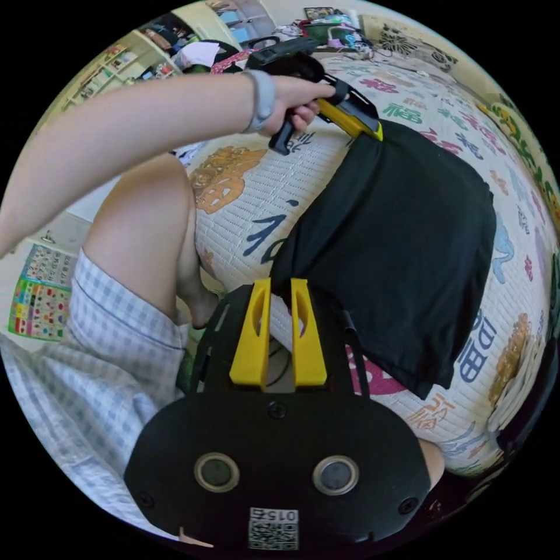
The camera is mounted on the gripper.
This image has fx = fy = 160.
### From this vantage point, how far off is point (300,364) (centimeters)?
~6.4 centimeters

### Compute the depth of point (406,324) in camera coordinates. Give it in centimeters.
~13.8 centimeters

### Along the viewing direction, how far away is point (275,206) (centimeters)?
~22.0 centimeters

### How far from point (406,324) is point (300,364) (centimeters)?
~14.4 centimeters

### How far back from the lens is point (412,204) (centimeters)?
~13.6 centimeters

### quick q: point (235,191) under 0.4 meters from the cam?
Yes

